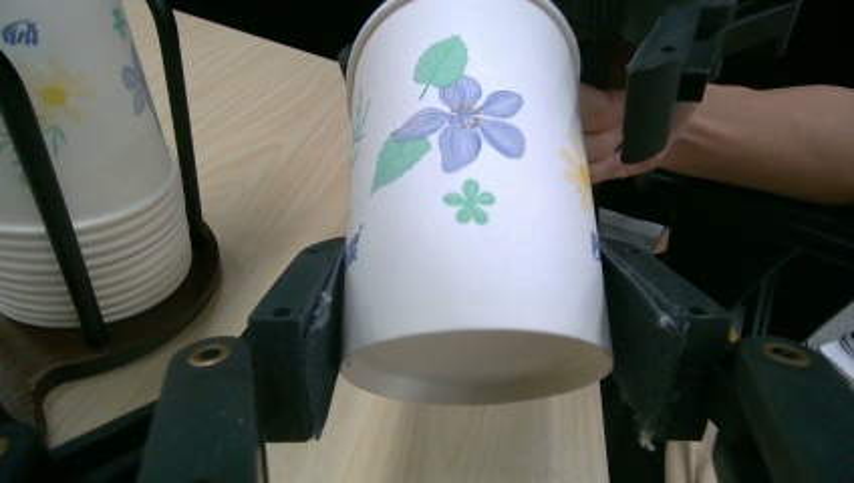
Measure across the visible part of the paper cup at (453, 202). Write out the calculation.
Actual size ≈ 4.8 cm
Opposite edges: (351, 202), (591, 202)
Size in pixels = 591 − 351 = 240 px
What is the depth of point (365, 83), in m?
0.097
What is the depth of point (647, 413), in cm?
7.5
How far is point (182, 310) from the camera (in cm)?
18.8
